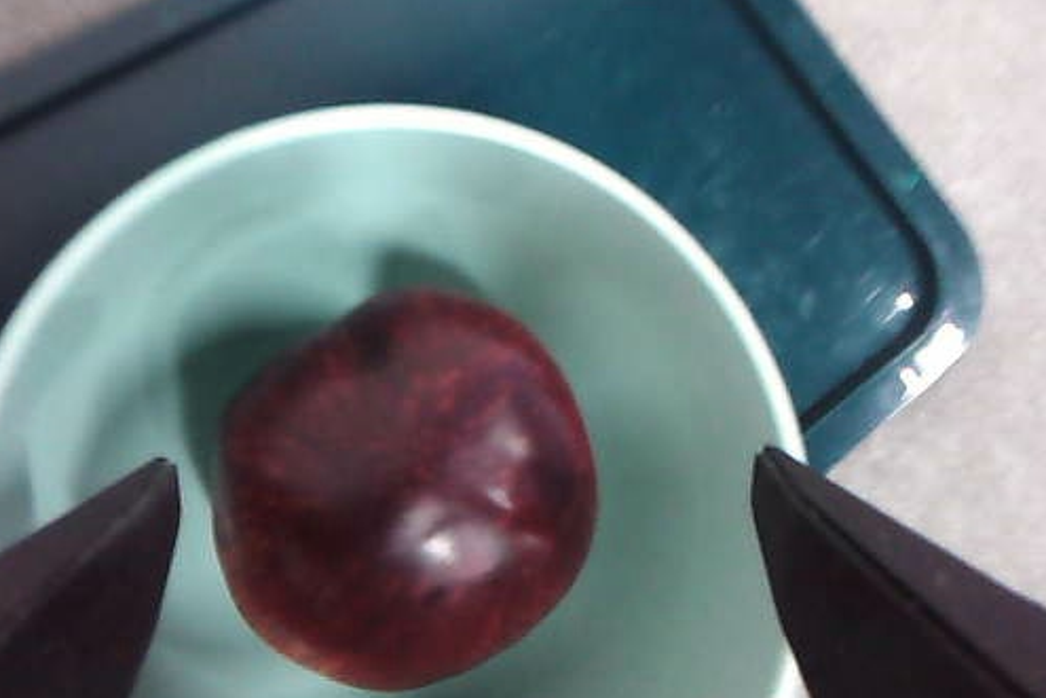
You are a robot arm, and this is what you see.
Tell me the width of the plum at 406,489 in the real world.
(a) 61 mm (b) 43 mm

(a)

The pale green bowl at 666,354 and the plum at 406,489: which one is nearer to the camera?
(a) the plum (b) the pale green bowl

(a)

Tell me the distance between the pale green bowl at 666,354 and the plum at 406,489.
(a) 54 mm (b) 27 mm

(a)

